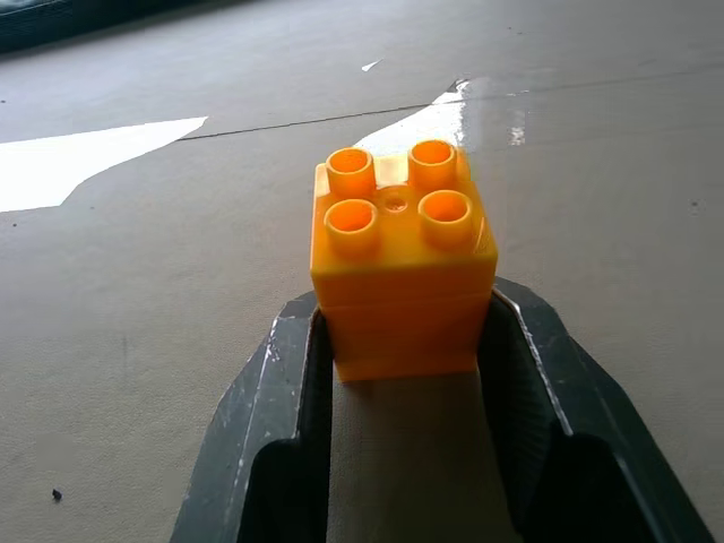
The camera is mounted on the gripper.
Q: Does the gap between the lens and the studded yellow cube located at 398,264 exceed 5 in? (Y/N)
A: N.
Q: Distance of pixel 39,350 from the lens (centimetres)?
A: 12.7 cm.
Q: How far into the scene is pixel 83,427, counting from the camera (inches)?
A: 4.1 in.
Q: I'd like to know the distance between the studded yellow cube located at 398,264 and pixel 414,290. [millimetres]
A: 6 mm.
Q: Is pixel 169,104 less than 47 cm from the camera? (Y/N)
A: Y.
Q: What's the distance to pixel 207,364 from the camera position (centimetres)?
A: 11.0 cm.
